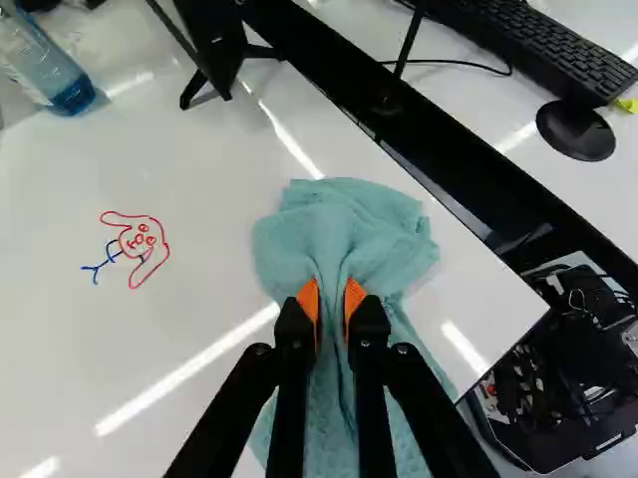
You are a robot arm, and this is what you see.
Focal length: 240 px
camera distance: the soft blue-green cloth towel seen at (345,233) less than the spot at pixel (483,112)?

yes

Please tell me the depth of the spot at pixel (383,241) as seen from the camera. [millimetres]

Somewhere near 199mm.

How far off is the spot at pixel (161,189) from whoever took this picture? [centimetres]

Roughly 25.9cm from the viewpoint.

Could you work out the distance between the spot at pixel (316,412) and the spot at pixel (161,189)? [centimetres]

26.6cm

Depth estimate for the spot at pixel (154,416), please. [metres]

The spot at pixel (154,416) sits about 0.185m away.

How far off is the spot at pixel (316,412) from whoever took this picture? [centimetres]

Maybe 15.4cm.

